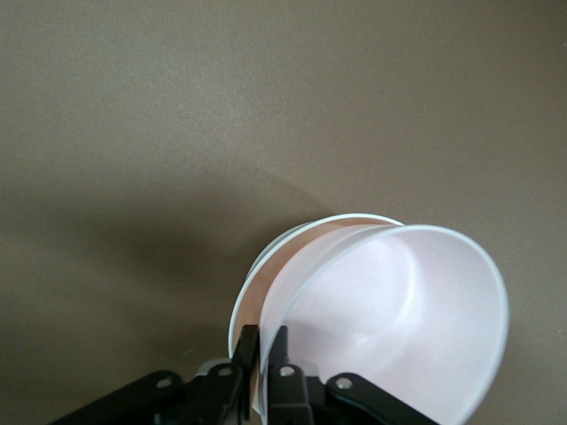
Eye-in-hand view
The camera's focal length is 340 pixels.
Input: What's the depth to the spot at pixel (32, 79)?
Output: 15.8 cm
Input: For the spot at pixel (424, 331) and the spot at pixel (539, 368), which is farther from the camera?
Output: The spot at pixel (539, 368)
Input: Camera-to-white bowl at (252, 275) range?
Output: 18.6 cm
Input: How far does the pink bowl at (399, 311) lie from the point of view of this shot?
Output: 19.5 cm
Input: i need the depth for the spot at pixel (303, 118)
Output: 19.1 cm
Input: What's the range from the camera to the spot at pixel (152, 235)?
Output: 18.1 cm
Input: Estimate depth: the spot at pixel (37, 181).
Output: 16.5 cm
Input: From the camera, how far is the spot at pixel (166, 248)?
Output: 18.4 cm
